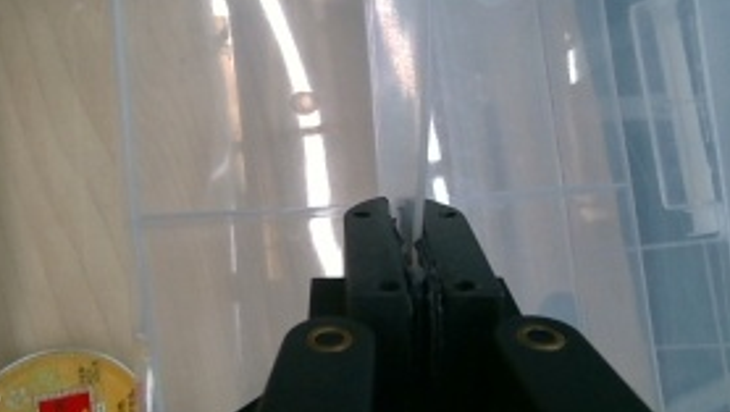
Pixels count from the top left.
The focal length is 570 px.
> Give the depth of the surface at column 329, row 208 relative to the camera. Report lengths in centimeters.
Around 30.8 cm.
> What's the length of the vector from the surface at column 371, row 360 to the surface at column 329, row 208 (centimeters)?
Around 24.2 cm.
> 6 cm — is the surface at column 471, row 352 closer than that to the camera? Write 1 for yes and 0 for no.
0
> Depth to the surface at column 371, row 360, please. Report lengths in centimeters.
Around 6.8 cm.
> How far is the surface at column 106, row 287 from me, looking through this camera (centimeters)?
Around 25.1 cm.
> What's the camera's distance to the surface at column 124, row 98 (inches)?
Around 10.3 in.
